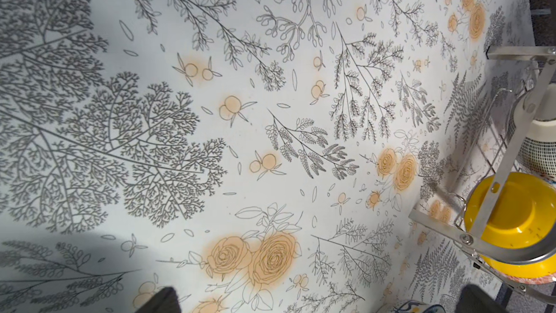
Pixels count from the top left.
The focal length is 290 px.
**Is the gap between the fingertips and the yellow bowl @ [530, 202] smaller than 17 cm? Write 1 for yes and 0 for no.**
0

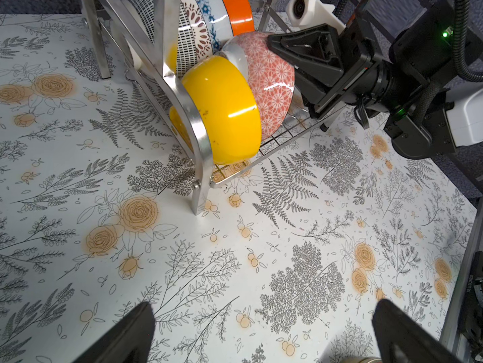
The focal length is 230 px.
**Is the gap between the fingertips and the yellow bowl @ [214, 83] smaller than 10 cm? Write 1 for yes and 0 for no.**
0

